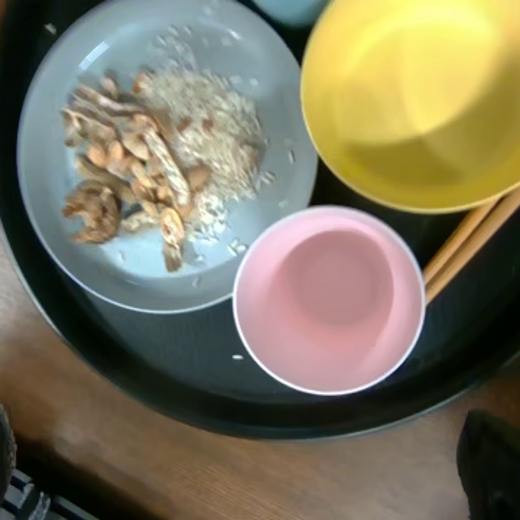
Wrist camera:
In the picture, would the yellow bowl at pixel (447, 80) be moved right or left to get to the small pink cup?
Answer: Left.
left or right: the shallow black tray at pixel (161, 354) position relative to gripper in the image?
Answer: Left.
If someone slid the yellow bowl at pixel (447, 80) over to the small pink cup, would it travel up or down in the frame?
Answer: Down.
